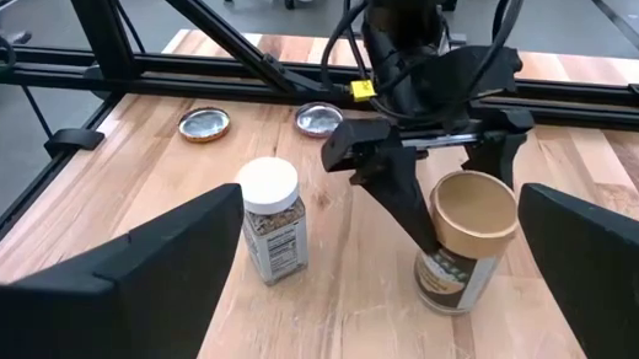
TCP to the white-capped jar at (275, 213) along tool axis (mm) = 150
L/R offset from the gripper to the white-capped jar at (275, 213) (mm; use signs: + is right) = -60
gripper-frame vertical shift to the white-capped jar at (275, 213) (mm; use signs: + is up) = -95
